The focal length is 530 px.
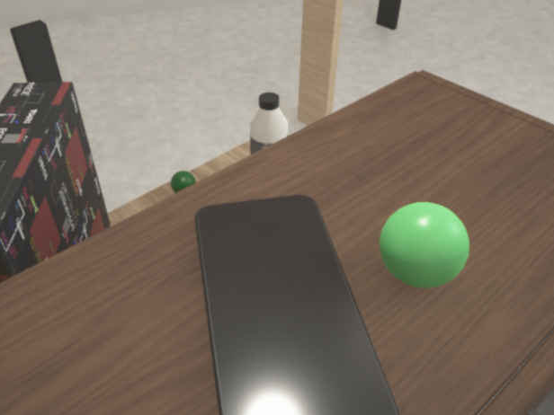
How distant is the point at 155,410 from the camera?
0.727 feet

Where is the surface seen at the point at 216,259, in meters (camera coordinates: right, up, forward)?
(-0.032, -0.027, 0.276)

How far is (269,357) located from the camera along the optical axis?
0.764 ft

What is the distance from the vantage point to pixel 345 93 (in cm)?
261.7

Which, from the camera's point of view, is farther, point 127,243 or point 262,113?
point 262,113

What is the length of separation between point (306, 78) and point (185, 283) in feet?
6.816

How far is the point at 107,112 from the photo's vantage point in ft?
8.081

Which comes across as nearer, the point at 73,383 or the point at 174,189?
the point at 73,383

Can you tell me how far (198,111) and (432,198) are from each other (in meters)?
2.244

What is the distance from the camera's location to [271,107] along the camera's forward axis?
2.483ft

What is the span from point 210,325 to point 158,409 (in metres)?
0.043

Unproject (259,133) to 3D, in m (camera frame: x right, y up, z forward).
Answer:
(-0.026, 0.109, 0.774)

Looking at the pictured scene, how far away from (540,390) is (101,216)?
47.6cm

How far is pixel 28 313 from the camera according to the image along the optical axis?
0.257 metres

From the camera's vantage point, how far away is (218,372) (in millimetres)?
227

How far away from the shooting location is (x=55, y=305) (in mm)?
261

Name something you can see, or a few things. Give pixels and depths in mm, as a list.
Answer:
- ball (182, 181): 799 mm

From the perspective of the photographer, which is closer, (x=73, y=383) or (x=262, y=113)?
(x=73, y=383)
